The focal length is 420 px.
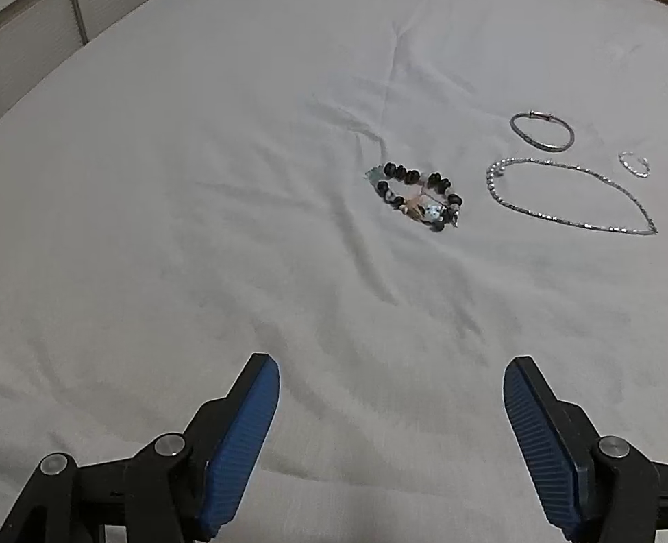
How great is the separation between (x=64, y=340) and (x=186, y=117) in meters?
0.263

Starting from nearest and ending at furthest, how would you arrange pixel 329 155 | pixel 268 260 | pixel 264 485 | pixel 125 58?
pixel 264 485 → pixel 268 260 → pixel 329 155 → pixel 125 58

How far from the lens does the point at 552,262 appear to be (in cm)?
28.8

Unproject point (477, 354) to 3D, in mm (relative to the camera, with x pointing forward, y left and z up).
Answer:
(249, -88, -53)

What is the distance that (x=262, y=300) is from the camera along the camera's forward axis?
0.279 metres

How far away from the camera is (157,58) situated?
51.6 centimetres

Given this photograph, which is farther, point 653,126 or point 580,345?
point 653,126

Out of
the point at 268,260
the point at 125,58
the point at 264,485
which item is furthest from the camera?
the point at 125,58

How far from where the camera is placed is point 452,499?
0.653 feet

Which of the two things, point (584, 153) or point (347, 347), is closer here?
point (347, 347)

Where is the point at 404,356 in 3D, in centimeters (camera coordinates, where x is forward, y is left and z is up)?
(25.2, -4.2, -5.2)

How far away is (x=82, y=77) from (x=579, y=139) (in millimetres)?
683

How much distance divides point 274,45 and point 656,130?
51.9 cm

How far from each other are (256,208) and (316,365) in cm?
14.1

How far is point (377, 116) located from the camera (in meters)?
0.397

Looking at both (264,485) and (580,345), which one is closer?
(264,485)

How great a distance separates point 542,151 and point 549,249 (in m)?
0.128

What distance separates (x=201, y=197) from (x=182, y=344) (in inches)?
5.26

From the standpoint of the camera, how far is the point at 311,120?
39.7 cm

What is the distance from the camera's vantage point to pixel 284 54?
0.491 metres

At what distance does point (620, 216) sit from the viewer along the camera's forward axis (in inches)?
12.32

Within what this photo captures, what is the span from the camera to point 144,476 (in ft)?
0.232

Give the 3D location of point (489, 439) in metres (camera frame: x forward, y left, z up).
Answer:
(0.217, -0.086, -0.098)
